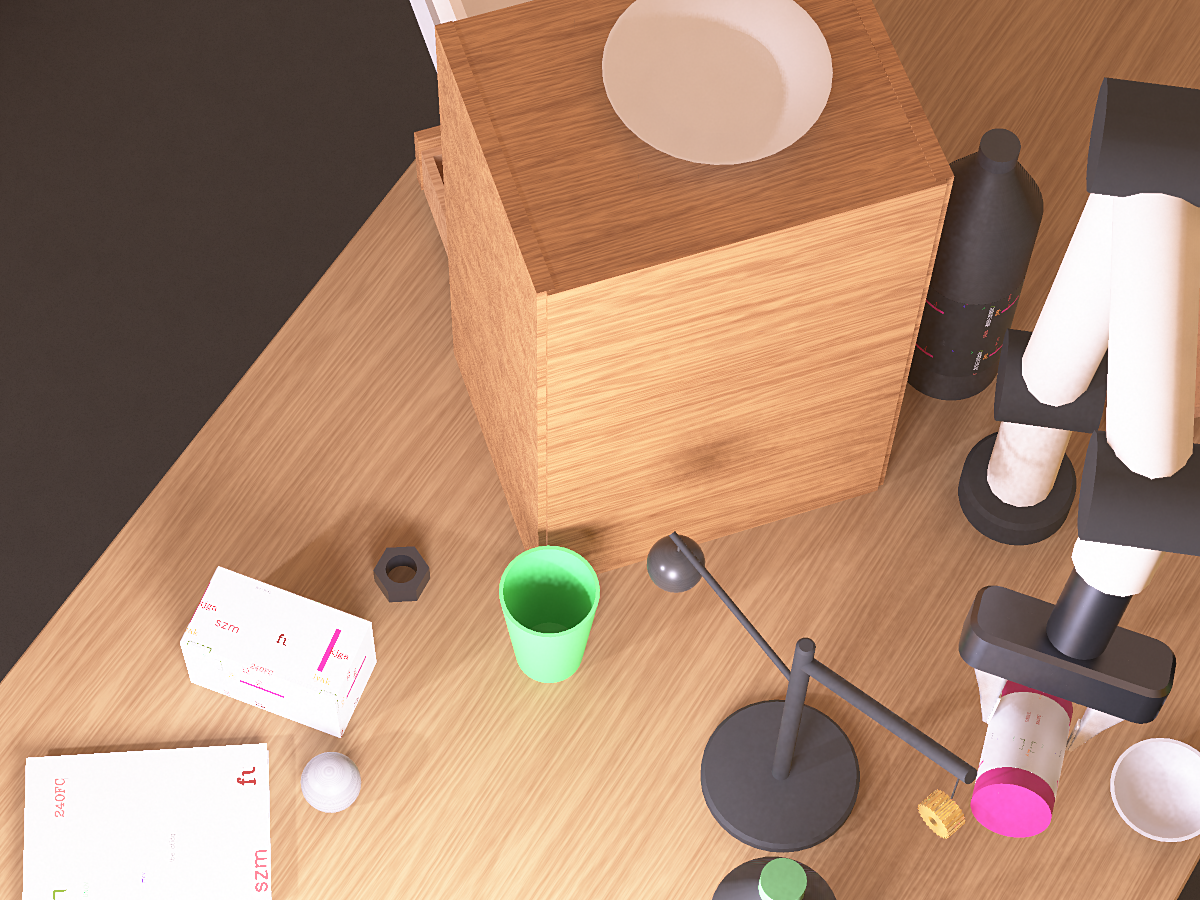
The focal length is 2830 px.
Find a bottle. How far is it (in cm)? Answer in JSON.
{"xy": [1021, 762], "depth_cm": 191.2}
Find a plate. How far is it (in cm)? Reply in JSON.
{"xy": [717, 76], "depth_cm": 193.1}
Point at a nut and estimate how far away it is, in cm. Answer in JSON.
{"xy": [394, 561], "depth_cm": 225.2}
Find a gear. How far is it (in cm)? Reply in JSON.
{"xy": [941, 814], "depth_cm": 191.1}
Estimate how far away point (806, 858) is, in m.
2.155
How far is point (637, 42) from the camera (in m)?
1.935
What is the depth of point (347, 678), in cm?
214.3
